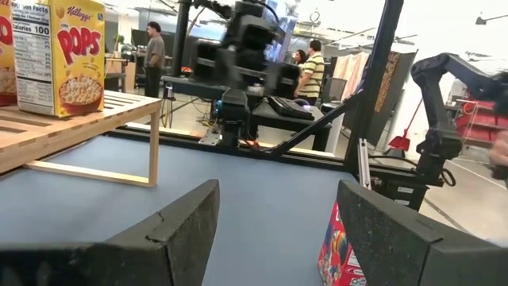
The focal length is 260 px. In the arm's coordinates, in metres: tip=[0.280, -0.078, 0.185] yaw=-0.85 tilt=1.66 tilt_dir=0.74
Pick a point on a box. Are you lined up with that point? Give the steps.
Box: at (57, 25)
Spot straight below the gripper: below the picture
Offset right in the picture ≈ -0.204 m
Offset up in the picture ≈ 0.148 m
Picture right, in the arm's axes = (cos(yaw), sin(yaw)) = (cos(-0.85), sin(-0.85)) = (0.660, -0.751)
Picture up, in the arm's axes = (-sin(yaw), cos(yaw)) = (0.751, 0.660)
Move = offset right × picture right + offset up × picture up = -0.204 × (0.660, -0.751) + 0.148 × (0.751, 0.660) = (-0.023, 0.251) m
Goal = tip + move = (0.280, -0.078) + (-0.023, 0.251) = (0.257, 0.173) m
Distance to move = √((-0.023)² + 0.251²) = 0.252 m
Lined up (within 0.02 m)? 0.252 ≥ 0.02, so no
